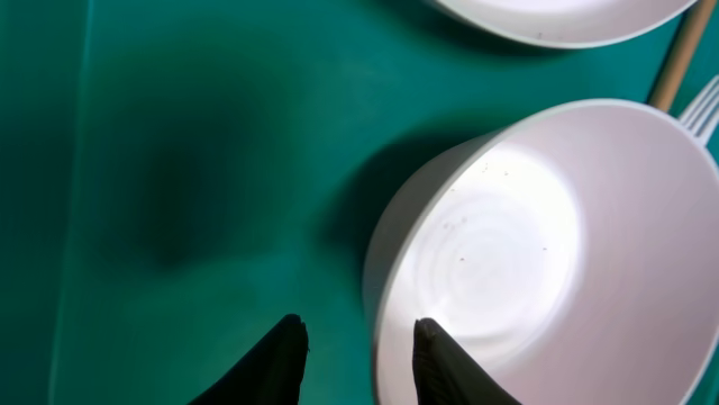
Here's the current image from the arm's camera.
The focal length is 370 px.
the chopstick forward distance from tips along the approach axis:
9 centimeters
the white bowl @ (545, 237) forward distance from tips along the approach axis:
5 centimeters
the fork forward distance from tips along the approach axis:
8 centimeters
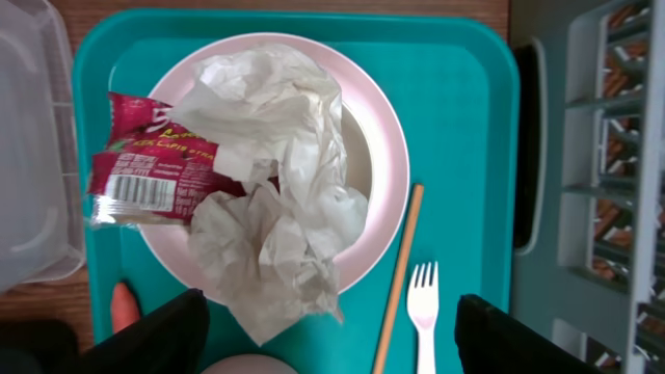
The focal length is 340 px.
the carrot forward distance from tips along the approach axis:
10 centimeters
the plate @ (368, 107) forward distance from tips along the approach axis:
15 centimeters
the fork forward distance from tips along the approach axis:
13 centimeters
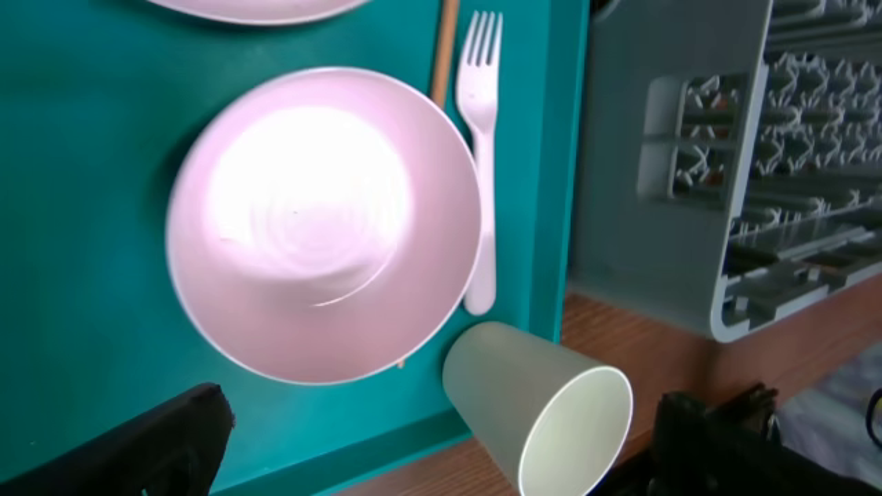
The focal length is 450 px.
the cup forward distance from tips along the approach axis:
8 centimeters
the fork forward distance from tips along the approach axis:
17 centimeters
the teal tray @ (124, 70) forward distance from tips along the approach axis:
10 centimeters
